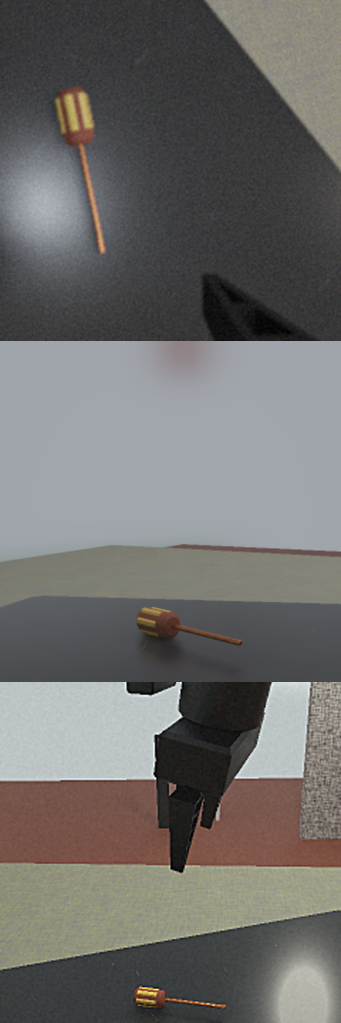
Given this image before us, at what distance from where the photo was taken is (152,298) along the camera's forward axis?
1.321ft

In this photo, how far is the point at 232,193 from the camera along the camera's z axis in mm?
427

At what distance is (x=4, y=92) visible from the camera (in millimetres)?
372

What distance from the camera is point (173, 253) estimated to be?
16.12 inches

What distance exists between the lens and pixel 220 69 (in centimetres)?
42.9

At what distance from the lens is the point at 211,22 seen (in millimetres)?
428

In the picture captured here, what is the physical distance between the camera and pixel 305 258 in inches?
17.51

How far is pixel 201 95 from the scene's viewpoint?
423 mm
